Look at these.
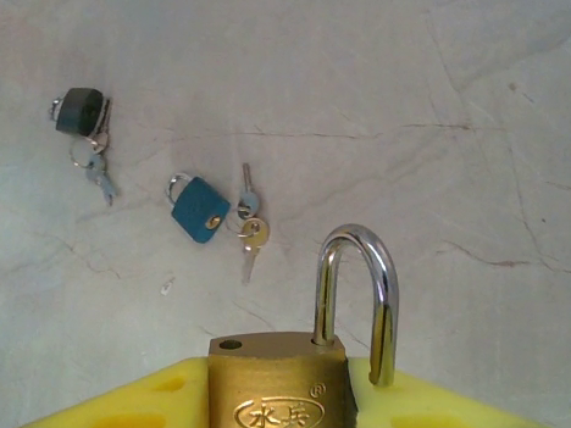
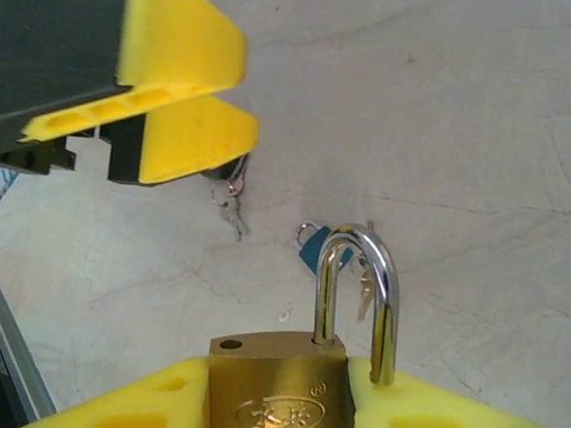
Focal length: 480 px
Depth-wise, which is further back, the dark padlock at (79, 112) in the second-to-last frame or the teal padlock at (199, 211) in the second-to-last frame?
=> the dark padlock
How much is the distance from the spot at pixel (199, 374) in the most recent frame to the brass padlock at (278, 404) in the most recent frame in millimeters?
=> 14 mm
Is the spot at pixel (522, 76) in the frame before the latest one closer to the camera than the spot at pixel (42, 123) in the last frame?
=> nope
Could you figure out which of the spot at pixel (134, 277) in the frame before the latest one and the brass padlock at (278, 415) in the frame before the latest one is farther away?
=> the spot at pixel (134, 277) in the frame before the latest one
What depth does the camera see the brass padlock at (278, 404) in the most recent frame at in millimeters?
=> 83 mm
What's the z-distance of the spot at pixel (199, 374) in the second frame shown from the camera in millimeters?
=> 82 mm
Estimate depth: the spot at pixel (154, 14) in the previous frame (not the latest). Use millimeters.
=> 308 mm
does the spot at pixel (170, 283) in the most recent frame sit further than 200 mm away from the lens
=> yep
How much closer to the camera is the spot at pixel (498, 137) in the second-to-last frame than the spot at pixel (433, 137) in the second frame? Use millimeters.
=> 106 mm
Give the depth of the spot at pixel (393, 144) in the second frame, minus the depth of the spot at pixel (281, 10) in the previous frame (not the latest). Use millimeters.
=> 48 mm
